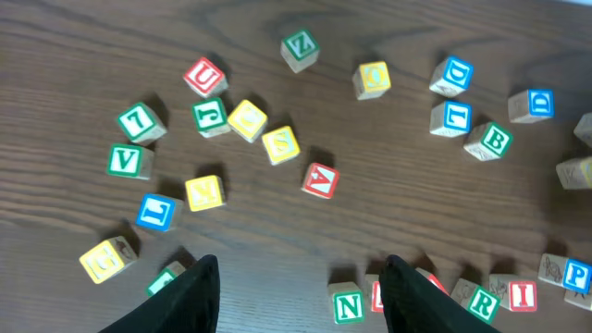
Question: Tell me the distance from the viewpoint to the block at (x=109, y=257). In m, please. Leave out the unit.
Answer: 0.28

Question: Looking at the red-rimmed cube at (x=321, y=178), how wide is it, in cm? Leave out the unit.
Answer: 3

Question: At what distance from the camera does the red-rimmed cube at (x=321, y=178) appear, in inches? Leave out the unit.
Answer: 12

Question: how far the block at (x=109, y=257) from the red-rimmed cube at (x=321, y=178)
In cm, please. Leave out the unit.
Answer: 21

